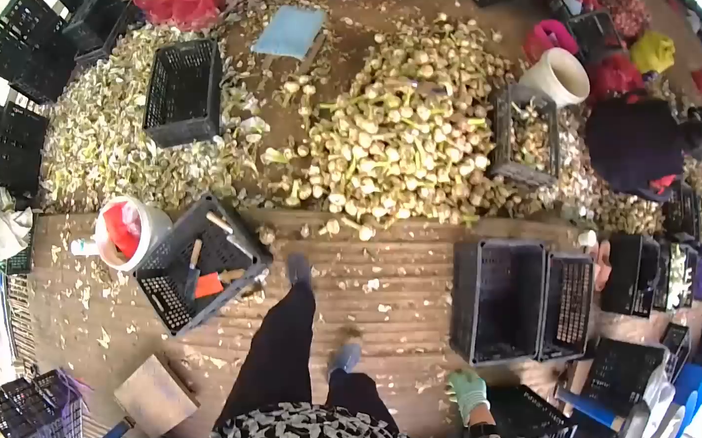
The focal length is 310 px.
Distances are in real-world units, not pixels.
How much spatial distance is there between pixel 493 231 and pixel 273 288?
36.41 inches

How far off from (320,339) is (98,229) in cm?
97.9

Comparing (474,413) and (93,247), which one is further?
(93,247)

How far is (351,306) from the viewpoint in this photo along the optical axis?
1.138m

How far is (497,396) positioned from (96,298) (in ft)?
6.456

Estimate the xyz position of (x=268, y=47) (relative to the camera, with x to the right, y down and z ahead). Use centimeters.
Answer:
(-35.7, -75.9, 114.8)

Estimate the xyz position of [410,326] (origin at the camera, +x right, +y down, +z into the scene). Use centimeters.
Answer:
(23.7, 42.0, 113.2)

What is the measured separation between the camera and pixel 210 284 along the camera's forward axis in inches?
41.90

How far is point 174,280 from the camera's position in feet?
3.676

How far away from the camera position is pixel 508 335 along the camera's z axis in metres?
1.129

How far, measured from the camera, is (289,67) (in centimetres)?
132.6

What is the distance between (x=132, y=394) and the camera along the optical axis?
0.948 metres

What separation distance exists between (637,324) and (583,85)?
5.003ft

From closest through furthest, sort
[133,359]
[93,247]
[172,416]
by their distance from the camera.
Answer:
[93,247] < [172,416] < [133,359]

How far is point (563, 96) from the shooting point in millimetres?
1183

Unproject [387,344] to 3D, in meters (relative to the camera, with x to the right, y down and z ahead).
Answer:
(0.144, 0.493, 1.124)

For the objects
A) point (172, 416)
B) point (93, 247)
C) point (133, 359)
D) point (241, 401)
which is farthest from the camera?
point (133, 359)

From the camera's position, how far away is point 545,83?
1240 millimetres

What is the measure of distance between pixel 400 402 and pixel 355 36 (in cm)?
176.2

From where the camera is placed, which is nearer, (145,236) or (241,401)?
(241,401)

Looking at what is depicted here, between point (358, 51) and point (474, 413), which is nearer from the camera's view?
point (474, 413)

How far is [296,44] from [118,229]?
1.039 metres

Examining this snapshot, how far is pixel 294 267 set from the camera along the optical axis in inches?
41.56
